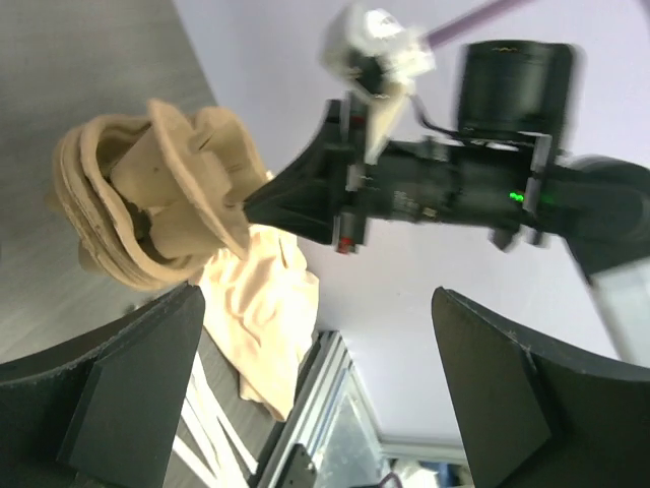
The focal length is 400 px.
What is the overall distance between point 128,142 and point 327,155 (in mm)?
123

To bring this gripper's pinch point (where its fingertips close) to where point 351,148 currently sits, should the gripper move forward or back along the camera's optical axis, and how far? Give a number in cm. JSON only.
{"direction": "forward", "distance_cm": 9.4}

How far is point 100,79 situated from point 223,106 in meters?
0.214

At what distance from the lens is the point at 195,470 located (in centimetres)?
38.5

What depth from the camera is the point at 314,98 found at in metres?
0.516

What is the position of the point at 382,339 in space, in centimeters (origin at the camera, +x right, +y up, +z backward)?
(9.8, -16.2, -69.7)

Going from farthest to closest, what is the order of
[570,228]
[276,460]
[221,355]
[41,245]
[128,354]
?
[276,460] → [221,355] → [41,245] → [570,228] → [128,354]

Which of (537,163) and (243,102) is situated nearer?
(537,163)

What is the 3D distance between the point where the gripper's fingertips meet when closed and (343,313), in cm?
55.8

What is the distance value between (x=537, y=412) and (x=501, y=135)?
0.212 metres

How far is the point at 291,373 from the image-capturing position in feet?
1.694

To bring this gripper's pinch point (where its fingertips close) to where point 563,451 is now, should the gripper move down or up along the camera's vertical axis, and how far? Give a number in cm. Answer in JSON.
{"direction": "down", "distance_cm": 1.9}

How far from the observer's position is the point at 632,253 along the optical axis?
0.754ft

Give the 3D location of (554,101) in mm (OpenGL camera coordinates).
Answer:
(136, 86, -235)

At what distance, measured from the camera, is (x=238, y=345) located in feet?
1.489

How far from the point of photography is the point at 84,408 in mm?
75

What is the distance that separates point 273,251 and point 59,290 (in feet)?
0.829

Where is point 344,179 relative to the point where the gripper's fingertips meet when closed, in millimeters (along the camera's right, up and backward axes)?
(16, 61, -110)

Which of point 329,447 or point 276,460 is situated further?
point 329,447

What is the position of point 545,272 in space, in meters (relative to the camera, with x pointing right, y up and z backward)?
(0.297, -0.036, -0.535)

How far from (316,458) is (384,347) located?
21.7 cm

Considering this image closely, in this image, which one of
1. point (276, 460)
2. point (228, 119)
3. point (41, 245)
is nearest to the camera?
point (41, 245)

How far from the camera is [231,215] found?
300 mm

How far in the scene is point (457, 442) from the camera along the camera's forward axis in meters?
0.759

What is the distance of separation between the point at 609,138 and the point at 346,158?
34.5cm

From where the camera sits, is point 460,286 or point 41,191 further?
point 460,286

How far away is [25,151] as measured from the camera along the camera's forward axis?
0.292m
